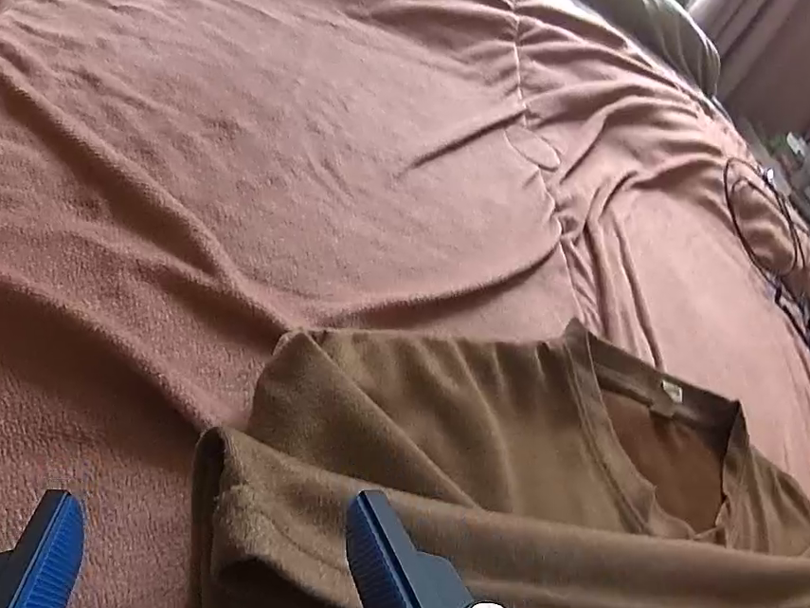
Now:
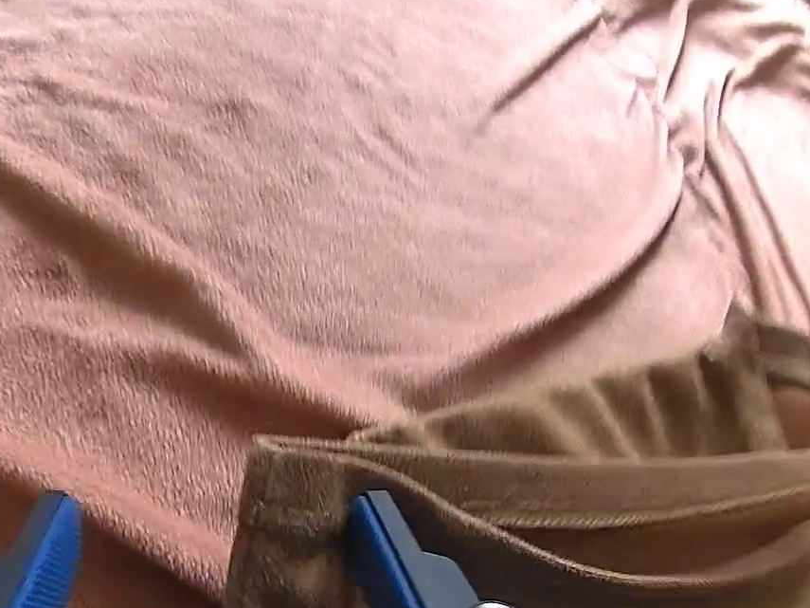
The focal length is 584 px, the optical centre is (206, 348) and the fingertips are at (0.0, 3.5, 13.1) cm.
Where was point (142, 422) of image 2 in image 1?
[143, 305]
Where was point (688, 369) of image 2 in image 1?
[529, 351]
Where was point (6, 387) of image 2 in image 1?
[48, 267]
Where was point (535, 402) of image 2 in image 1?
[412, 340]
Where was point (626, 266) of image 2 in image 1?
[492, 283]
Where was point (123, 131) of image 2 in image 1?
[144, 123]
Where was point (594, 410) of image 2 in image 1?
[453, 356]
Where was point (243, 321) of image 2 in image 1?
[219, 255]
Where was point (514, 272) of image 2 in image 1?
[406, 270]
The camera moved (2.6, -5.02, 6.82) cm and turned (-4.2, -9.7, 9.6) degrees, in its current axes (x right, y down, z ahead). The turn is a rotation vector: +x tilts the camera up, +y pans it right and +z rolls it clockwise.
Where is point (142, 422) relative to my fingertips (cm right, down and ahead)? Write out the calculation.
Match in image 1: (143, 305)
Lens distortion: small
Without the rotation = (143, 305) rotated by (4.2, 9.7, -9.6) degrees = (232, 265)
Disparity in y = 265 − 422 = -157 px
Pixels from centre = 265 − 348 = -83 px
Depth = (focal length × move down − pixels from centre × move ahead) ÷ disparity = (584 × (-5.02) − (-83) × 6.82) ÷ (-157) = (-2931.68 − (-566.06)) ÷ (-157) = -2365.62 ÷ (-157) = 15.1 cm
Right of the camera = (x − centre x) × depth ÷ focal length = (142 − 206) × 15.1 ÷ 584 = -1.7 cm
Down from the camera = (y − centre y) × depth ÷ focal length = (422 − 348) × 15.1 ÷ 584 = 1.9 cm
From the fingertips = (right, down, depth) − fingertips = (-1.7, 1.9, 15.1) − (0.0, 3.5, 13.1) = (-1.7, -1.6, 2.0) cm
Would the fingertips close on that exact spot? no
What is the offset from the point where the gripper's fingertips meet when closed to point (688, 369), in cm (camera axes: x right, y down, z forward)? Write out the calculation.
Match in image 1: (529, 351)
Lens distortion: too large to triangulate
Depth by eye ≈ 14.3 cm
Right of the camera ≈ 15.8 cm
Down from the camera ≈ 0.7 cm
From the fingertips = (right, down, depth) − fingertips = (15.8, 0.7, 14.3) − (0.0, 3.5, 13.1) = (15.8, -2.8, 1.2) cm
Would the fingertips close on that exact spot? no
